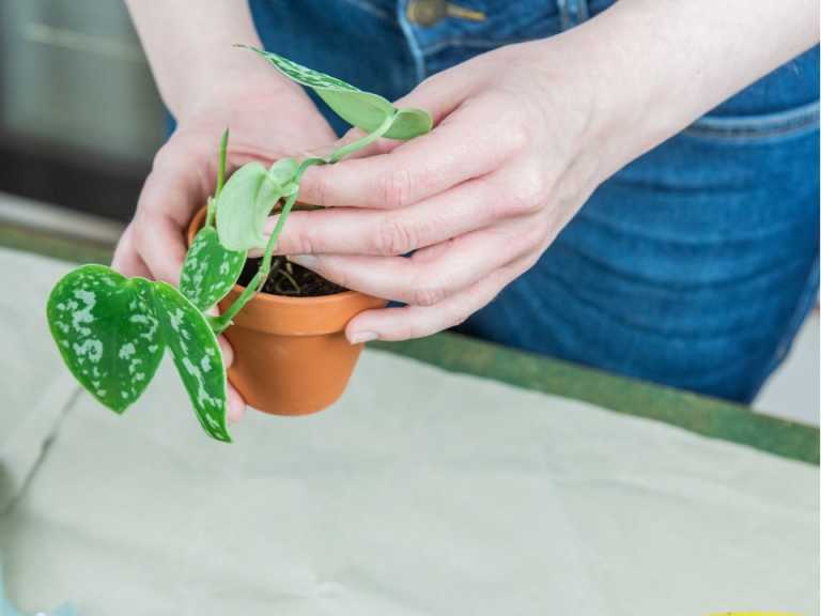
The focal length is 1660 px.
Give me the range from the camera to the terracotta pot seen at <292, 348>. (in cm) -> 65.1 cm
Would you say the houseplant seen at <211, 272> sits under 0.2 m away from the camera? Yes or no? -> No
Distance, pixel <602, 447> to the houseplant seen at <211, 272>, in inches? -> 10.3 in
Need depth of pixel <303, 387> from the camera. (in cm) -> 67.7 cm
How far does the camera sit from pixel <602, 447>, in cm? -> 76.6 cm
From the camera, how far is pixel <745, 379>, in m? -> 0.951 m
